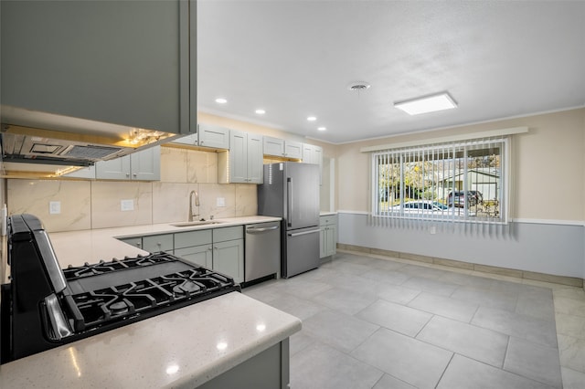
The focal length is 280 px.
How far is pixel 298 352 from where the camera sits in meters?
2.34

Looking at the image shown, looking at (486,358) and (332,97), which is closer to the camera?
(486,358)

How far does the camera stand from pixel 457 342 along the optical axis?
8.13 feet

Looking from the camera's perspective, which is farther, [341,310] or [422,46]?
[341,310]

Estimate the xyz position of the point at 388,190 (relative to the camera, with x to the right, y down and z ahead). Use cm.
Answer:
(192, -8, 566)

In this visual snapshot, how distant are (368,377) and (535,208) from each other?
12.8 feet

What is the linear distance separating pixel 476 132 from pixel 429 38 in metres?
3.13

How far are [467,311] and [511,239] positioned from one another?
6.65 ft

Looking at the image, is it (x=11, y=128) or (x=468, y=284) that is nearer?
(x=11, y=128)

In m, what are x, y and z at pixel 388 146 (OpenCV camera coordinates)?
(1.88, -0.94, 5.58)

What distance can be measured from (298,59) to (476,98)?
2.42 meters

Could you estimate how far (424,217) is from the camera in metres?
5.19

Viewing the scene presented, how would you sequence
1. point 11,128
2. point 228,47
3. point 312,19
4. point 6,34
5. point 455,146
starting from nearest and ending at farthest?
point 6,34 < point 11,128 < point 312,19 < point 228,47 < point 455,146

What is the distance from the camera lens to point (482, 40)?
2.19 m

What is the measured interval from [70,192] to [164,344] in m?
2.95

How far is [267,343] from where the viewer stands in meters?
0.81

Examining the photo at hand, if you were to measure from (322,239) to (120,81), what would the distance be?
189 inches

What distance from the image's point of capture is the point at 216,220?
4059 millimetres

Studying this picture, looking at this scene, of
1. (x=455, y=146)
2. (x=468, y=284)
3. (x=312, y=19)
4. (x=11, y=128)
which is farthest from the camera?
(x=455, y=146)

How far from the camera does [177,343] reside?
0.77m

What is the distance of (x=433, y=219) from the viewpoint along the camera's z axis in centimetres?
508

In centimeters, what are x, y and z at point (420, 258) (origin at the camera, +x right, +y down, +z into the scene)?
(237, 120, 527)

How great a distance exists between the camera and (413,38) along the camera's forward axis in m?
2.19
